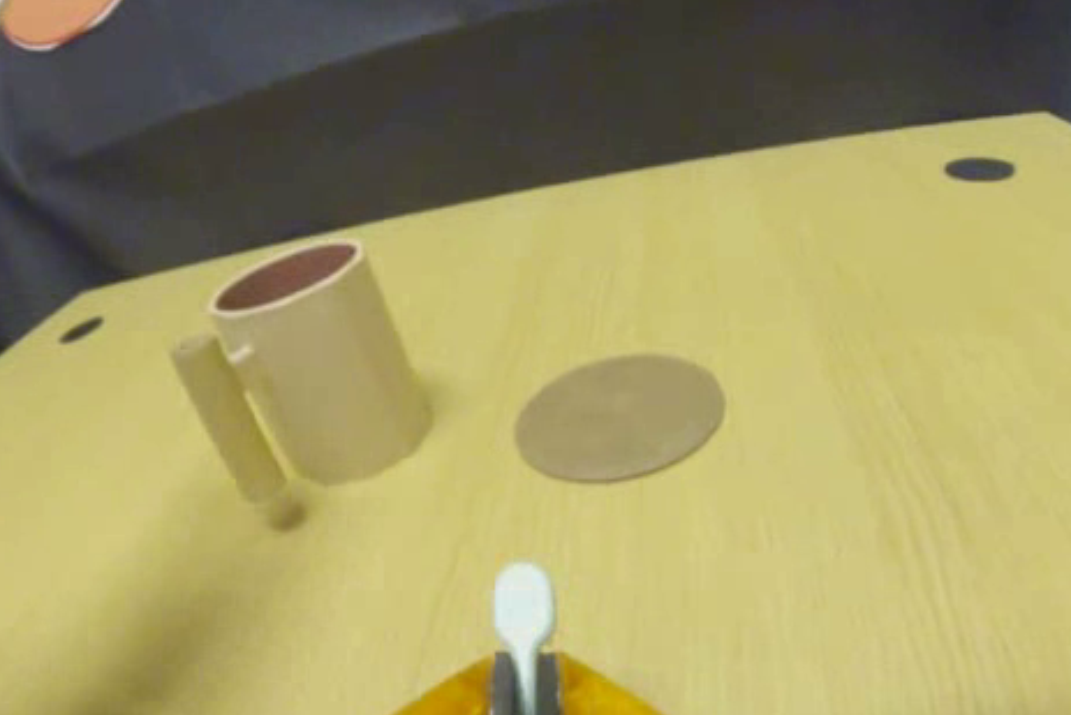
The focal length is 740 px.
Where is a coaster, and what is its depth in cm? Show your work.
Position in the image: (618, 417)
Opposite edges: (515, 436), (725, 401)
Apparent size = sqrt((725 - 515)^2 + (436 - 401)^2) = 213 px
True size: about 9.4 cm
Depth = focal length * true size / apparent size = 740 * 9.4 / 213 = 32.7 cm
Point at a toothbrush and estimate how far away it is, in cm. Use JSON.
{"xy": [523, 605], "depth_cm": 14.6}
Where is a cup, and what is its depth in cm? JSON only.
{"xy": [320, 364], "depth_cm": 29.8}
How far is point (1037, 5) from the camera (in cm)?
45.7
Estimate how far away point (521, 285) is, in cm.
48.1
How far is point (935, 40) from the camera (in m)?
0.506
